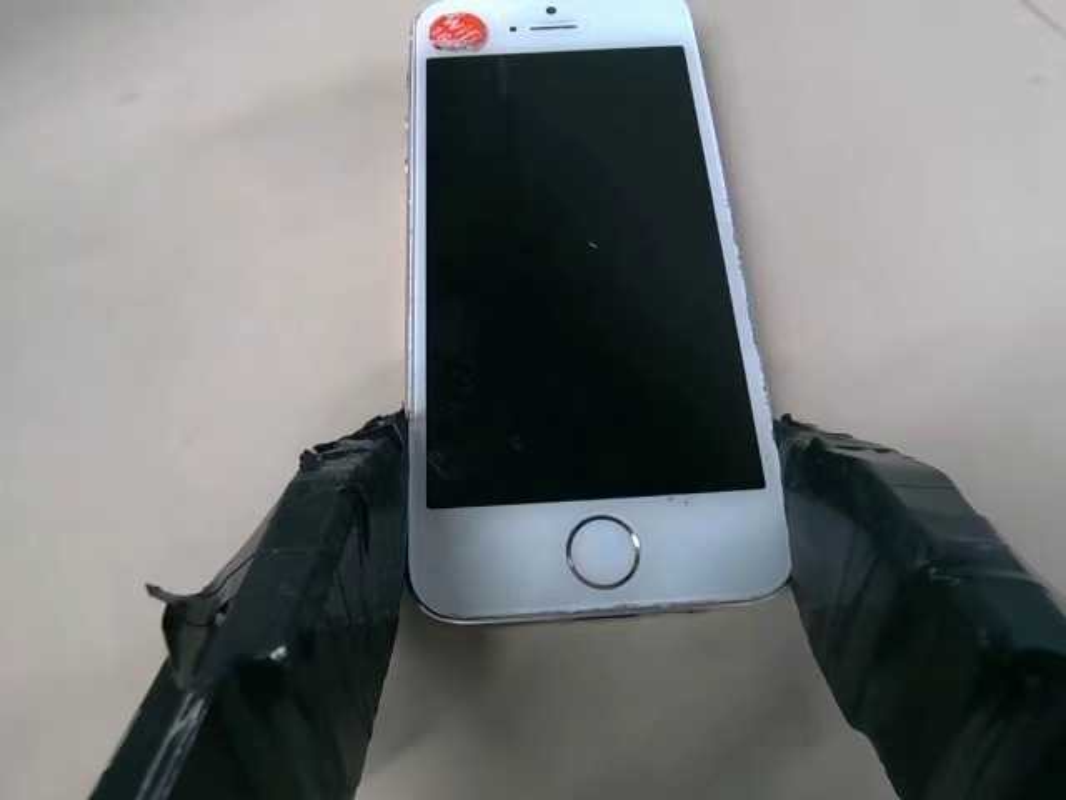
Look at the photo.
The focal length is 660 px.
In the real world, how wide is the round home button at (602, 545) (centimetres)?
About 1.0 cm.
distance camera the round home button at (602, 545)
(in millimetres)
About 95 mm.
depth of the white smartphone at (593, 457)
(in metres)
About 0.100 m.
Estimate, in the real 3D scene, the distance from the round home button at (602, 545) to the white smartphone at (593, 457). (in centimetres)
About 1.3 cm.
